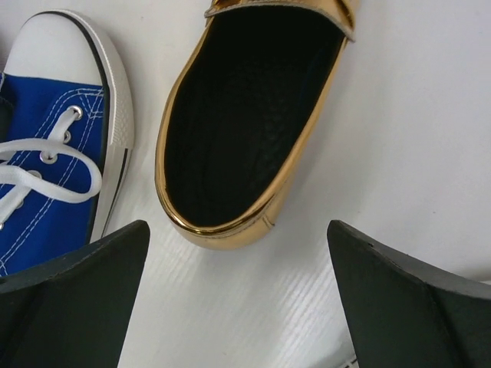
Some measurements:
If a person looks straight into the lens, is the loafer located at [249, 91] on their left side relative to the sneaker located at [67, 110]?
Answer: yes
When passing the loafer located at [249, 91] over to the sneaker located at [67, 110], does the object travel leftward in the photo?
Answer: yes
